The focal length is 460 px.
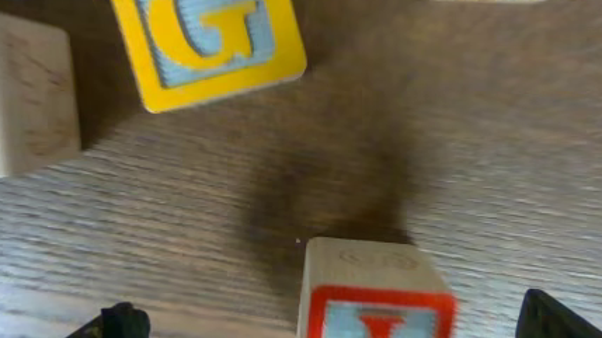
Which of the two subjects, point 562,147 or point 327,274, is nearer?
point 327,274

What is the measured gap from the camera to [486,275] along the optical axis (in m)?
0.124

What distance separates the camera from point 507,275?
0.124m

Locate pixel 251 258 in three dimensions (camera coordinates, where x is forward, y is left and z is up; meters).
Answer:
(0.122, 0.013, -0.024)

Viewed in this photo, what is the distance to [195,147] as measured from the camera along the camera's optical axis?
117 mm

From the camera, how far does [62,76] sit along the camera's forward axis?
0.354ft

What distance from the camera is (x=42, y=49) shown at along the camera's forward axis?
3.92 inches

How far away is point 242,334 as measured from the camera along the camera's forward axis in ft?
0.412

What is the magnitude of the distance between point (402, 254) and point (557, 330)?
1.63 inches

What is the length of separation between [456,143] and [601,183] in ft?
0.138

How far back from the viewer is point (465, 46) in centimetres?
11.4

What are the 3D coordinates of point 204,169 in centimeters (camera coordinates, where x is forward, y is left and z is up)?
(11.8, 2.5, 0.0)

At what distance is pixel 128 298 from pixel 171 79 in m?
0.068

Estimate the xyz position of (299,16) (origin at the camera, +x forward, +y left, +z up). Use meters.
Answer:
(0.112, 0.000, 0.038)

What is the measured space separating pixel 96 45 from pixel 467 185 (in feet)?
0.332

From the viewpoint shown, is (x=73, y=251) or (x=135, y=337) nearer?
(x=135, y=337)

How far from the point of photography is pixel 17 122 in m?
0.090

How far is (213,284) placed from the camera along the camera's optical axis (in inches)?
4.86

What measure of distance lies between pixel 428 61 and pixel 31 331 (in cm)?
12.7

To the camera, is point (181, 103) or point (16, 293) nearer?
point (181, 103)

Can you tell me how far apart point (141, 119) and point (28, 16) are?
0.118ft
